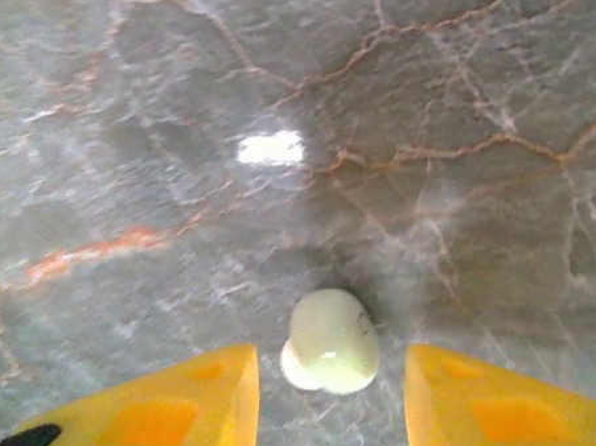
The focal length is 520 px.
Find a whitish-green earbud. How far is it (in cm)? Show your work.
Position in the image: (329, 352)
Opposite edges: (325, 389), (340, 289)
Apparent size = sqrt((340 - 325)^2 + (389 - 289)^2) = 101 px
Real size: about 1.9 cm
Distance from the camera = focal length * real size / apparent size = 520 * 1.9 / 101 = 9.8 cm
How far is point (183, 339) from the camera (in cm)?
12.9
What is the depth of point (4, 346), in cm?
16.4
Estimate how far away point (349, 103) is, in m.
0.080
